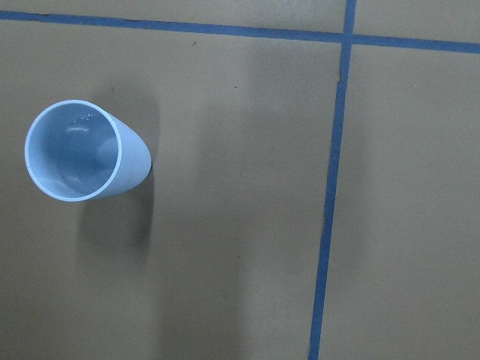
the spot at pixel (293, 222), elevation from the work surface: 0 inches.
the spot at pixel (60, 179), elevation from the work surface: 3 inches.
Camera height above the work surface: 14 inches.
